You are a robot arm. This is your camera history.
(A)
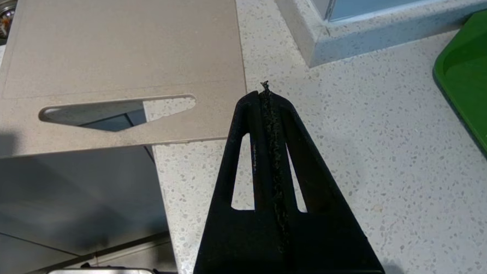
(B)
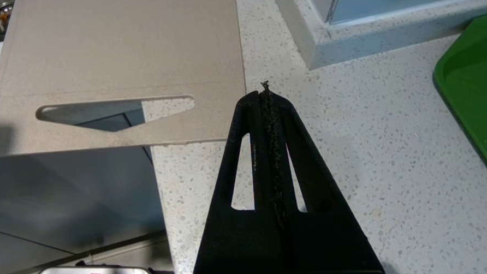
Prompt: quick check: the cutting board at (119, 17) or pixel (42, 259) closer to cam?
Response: the cutting board at (119, 17)

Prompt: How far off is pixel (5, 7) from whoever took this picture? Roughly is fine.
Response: 663 mm

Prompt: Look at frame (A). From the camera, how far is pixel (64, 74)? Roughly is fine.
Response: 350 mm

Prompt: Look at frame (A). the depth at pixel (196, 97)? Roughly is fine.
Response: 343 mm

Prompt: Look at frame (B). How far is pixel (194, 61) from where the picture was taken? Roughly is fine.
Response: 357 mm

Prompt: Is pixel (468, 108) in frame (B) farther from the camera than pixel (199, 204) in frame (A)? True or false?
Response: true

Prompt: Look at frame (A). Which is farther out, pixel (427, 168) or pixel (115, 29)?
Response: pixel (115, 29)

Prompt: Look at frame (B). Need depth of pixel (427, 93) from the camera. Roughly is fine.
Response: 357 mm

